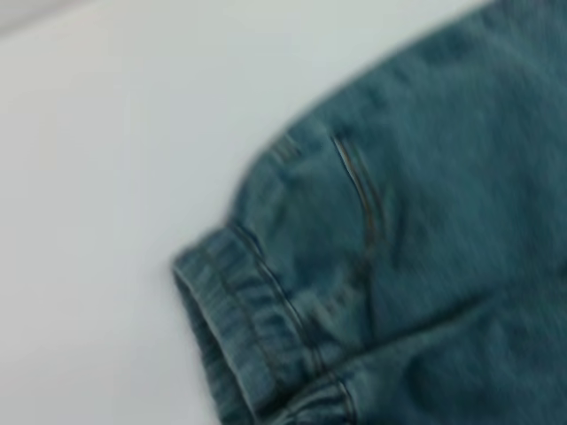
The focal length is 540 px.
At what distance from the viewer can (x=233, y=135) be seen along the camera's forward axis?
1.034ft

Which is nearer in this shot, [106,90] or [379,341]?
[379,341]

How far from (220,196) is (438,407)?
15.4 centimetres

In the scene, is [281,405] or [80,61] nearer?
[281,405]

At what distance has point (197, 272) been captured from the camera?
278mm

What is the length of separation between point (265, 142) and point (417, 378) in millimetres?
150

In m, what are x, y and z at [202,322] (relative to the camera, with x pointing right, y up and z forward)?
(-0.039, -0.055, 0.278)

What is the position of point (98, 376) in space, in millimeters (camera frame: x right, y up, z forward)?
(-90, -82, 275)

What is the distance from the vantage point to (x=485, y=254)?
270 mm

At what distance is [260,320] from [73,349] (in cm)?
10.0

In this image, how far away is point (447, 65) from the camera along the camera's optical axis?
316 mm

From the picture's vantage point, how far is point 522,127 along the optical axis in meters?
0.29

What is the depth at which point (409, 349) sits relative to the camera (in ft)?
0.85

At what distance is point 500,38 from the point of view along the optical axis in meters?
0.32

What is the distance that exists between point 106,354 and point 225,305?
0.07 m

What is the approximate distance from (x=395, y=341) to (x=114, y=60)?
0.24 meters

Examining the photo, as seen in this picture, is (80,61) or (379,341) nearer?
(379,341)

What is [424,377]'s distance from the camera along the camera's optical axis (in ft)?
0.83

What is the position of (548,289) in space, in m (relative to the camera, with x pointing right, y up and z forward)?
(0.130, -0.036, 0.261)

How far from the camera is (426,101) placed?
307 mm

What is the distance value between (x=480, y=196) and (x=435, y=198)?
0.075 feet
